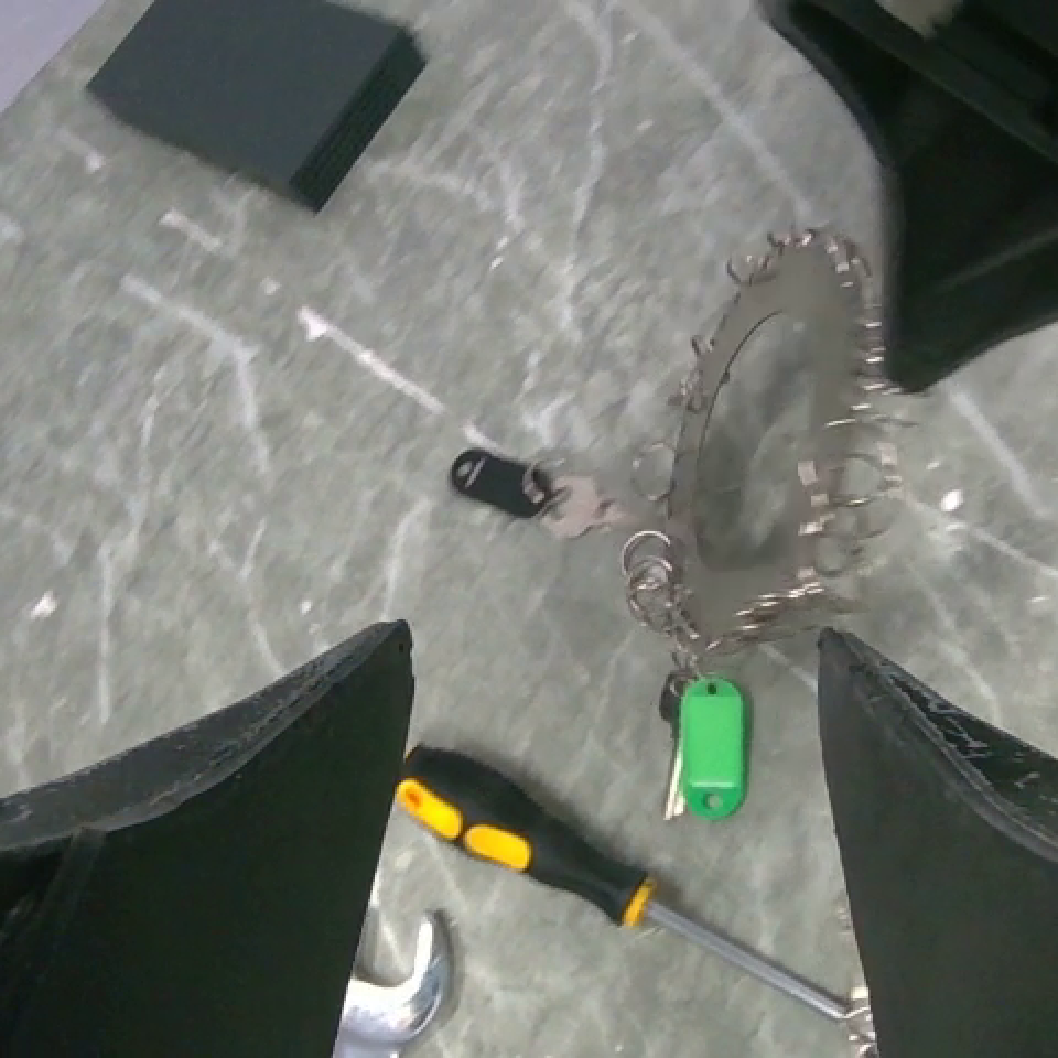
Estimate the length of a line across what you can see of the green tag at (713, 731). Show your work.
Physical span ~ 4.9 cm
Opposite edges: (713, 677), (713, 818)
Span in the image = 818 - 677 = 141 px
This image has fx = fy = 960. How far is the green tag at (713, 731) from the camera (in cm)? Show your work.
Distance = focal length * physical span / span in the image = 960 * 4.9 / 141 = 33.4 cm
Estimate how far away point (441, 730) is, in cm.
36.9
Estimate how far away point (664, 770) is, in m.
0.344
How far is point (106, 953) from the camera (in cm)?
6.6
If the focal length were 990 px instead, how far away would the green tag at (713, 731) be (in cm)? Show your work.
Distance = focal length * physical span / span in the image = 990 * 4.9 / 141 = 34.4 cm
